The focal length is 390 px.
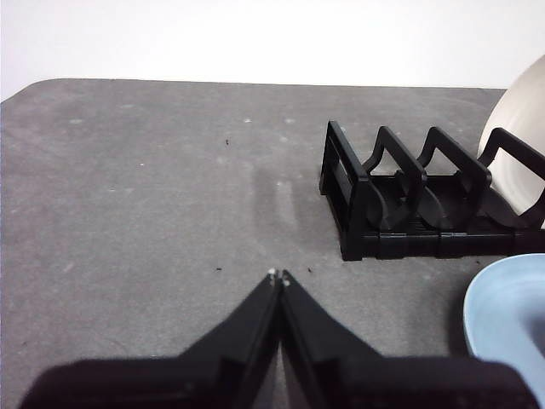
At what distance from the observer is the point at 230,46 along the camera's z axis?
2.358 ft

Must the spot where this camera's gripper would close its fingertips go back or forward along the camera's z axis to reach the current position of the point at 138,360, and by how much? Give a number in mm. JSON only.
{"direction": "back", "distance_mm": 76}

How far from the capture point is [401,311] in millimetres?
276

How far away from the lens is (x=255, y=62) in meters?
0.738

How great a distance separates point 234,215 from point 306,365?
28.9 cm

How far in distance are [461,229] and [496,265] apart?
0.155 feet

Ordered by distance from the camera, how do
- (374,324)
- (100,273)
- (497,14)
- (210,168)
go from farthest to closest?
(497,14) > (210,168) > (100,273) > (374,324)

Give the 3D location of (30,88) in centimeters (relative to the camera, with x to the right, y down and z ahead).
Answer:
(-41.5, -19.5, 64.8)

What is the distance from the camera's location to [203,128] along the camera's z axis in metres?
0.539

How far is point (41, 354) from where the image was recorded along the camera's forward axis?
0.758ft

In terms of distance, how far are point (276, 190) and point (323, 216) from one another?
6.3cm

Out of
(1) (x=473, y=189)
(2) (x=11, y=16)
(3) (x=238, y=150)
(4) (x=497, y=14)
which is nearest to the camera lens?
(1) (x=473, y=189)

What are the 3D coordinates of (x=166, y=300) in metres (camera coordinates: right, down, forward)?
(-0.079, 0.067, 0.271)

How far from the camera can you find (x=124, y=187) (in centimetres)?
39.3

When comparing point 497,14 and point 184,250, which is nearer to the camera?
point 184,250

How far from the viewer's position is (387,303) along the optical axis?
0.925ft

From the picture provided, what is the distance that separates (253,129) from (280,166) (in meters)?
0.119

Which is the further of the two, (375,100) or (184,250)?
(375,100)

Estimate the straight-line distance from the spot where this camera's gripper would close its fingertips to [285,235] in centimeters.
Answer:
21.0

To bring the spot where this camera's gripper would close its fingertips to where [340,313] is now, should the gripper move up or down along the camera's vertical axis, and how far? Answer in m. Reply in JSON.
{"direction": "down", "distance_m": 0.050}

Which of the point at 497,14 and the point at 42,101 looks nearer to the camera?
the point at 42,101

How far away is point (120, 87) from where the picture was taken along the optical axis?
677 millimetres

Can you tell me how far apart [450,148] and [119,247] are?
0.299 metres

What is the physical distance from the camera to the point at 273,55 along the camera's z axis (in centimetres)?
73.5

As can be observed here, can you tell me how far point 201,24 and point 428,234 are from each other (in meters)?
0.572

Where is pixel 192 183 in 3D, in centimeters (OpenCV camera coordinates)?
(-9.2, -2.3, 40.8)

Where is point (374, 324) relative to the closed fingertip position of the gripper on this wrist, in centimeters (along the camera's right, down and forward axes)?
(6.5, 5.5, 13.3)
